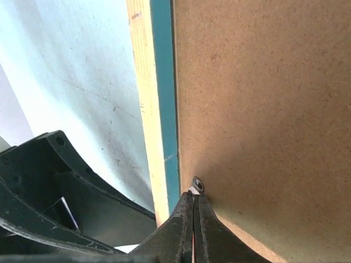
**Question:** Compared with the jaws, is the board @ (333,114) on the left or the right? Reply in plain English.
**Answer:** right

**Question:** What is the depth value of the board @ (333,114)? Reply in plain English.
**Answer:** About 0.076 m from the camera.

